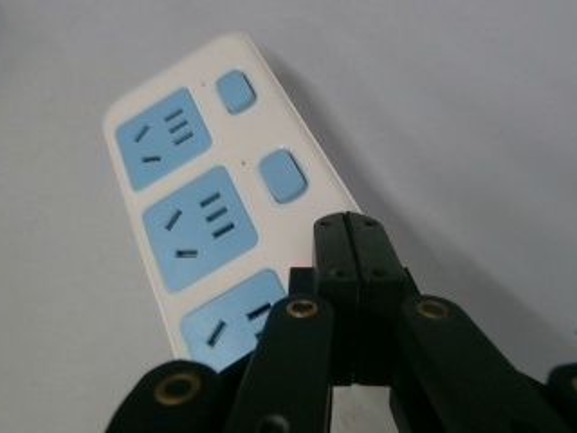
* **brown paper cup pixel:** brown paper cup not found
* **pixel of the power strip:** 193,197
* **the spot at pixel 572,284 observed depth:** 117 millimeters
* **the spot at pixel 276,331 depth value:** 65 millimeters
